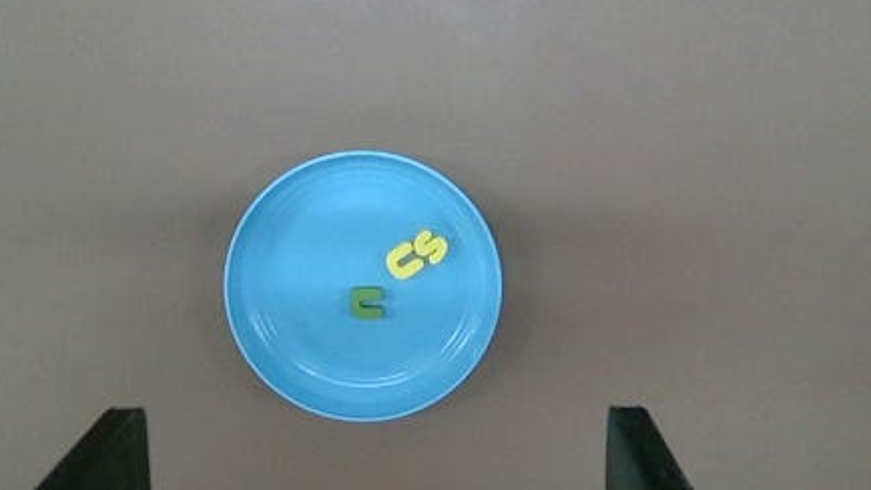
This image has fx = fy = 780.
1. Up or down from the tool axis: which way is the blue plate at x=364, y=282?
Down.
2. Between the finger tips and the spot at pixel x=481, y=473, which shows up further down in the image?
The spot at pixel x=481, y=473.
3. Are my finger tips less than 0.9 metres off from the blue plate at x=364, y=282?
Yes.
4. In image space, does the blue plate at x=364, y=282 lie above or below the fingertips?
Above.
